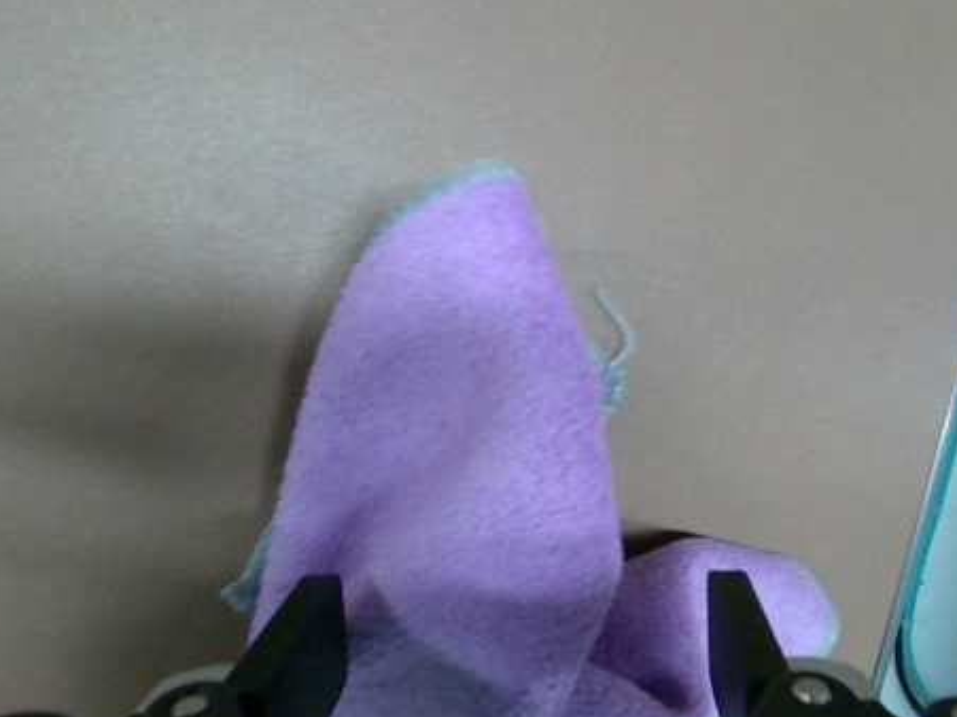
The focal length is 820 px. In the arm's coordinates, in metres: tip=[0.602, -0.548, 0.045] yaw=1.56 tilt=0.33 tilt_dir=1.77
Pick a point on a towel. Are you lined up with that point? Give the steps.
Towel: at (467, 467)
Going straight down, the gripper lands at: (528, 599)
Error right in the image ~ -0.011 m
Error up in the image ~ 0.027 m
Image right, in the arm's axes = (cos(yaw), sin(yaw)) = (cos(1.56), sin(1.56)) = (0.011, 1.000)
Image up, in the arm's axes = (-sin(yaw), cos(yaw)) = (-1.000, 0.011)
Move = error right * image right + error up * image up = -0.011 * (0.011, 1.000) + 0.027 * (-1.000, 0.011) = (-0.027, -0.011) m
Goal = tip + move = (0.602, -0.548) + (-0.027, -0.011) = (0.575, -0.559) m
Distance to move = sqrt((-0.027)**2 + (-0.011)**2) = 0.029 m
Lined up (within 0.02 m)? 0.029 >= 0.02, so no
